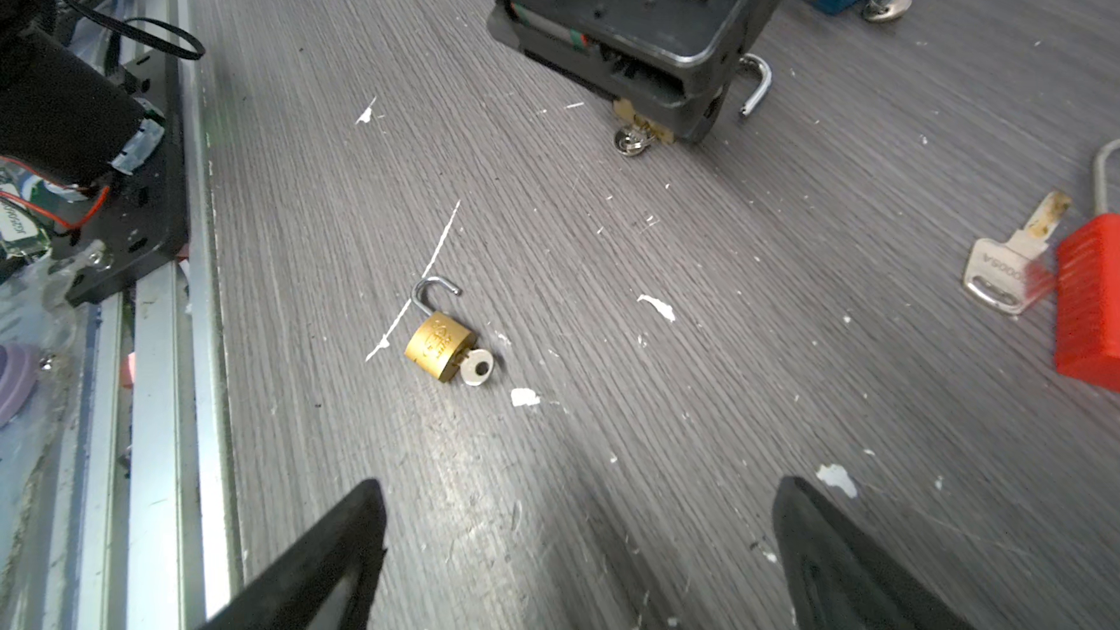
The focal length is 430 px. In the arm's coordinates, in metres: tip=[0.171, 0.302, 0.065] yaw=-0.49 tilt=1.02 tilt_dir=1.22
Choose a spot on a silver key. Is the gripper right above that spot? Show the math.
Silver key: at (1007, 276)
Going straight down, the gripper lands at: (615, 509)
Gap right in the picture: about 0.138 m
Gap up in the picture: about 0.062 m
Picture right, in the arm's axes = (cos(yaw), sin(yaw)) = (cos(-0.49), sin(-0.49)) = (0.882, -0.471)
Picture up, in the arm's axes = (-sin(yaw), cos(yaw)) = (0.471, 0.882)
Move = gap right * picture right + gap up * picture up = 0.138 * (0.882, -0.471) + 0.062 * (0.471, 0.882) = (0.151, -0.010) m
Target = tip + move = (0.171, 0.302) + (0.151, -0.010) = (0.322, 0.292) m
Length of the move = sqrt(0.151^2 + (-0.010)^2) = 0.151 m
Lined up (within 0.02 m)? 0.151 >= 0.02, so no
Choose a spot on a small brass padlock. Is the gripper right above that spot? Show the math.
Small brass padlock: at (442, 340)
Going straight down, the gripper lands at: (615, 509)
Gap right in the picture: about -0.065 m
Gap up in the picture: about 0.055 m
Picture right, in the arm's axes = (cos(yaw), sin(yaw)) = (cos(-0.49), sin(-0.49)) = (0.882, -0.471)
Picture up, in the arm's axes = (-sin(yaw), cos(yaw)) = (0.471, 0.882)
Move = gap right * picture right + gap up * picture up = -0.065 * (0.882, -0.471) + 0.055 * (0.471, 0.882) = (-0.031, 0.079) m
Target = tip + move = (0.171, 0.302) + (-0.031, 0.079) = (0.140, 0.381) m
Length of the move = sqrt((-0.031)^2 + 0.079^2) = 0.085 m
Lined up (within 0.02 m)? 0.085 >= 0.02, so no
